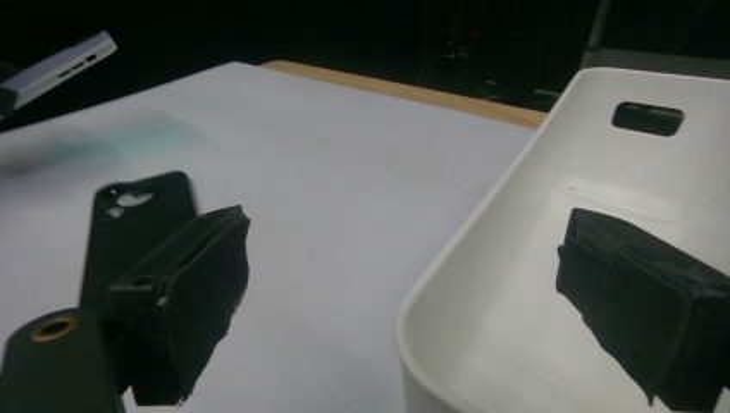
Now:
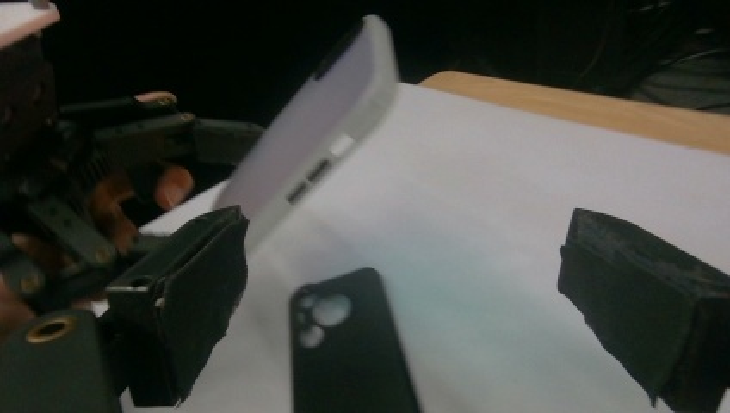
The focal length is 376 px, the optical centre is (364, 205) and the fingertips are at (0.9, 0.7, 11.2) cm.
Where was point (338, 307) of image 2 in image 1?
[141, 196]
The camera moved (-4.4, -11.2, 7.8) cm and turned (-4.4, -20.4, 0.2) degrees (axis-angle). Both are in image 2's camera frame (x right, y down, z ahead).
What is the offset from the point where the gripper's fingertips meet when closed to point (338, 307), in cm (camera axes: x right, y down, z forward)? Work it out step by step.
Same point in image 1: (141, 196)
Lens distortion: small
Corrected for the turn = (141, 196) rotated by (4.4, 20.4, -0.2) degrees = (295, 170)
Disparity in y = 170 - 307 = -137 px
Pixels from centre = 170 - 205 = -35 px
Depth = (focal length * move down - pixels from centre * move ahead) / disparity = (376 * (-11.2) - (-35) * 7.8) / (-137) = (-4211.2 - (-273)) / (-137) = -3938.2 / (-137) = 28.7 cm
Right of the camera = (x - centre x) * depth / focal length = (338 - 364) * 28.7 / 376 = -2.0 cm
Down from the camera = (y - centre y) * depth / focal length = (307 - 205) * 28.7 / 376 = 7.8 cm
From the fingertips = (right, down, depth) - fingertips = (-2.0, 7.8, 28.7) - (0.9, 0.7, 11.2) = (-2.9, 7.1, 17.5) cm
Is that point where the fingertips would close? no
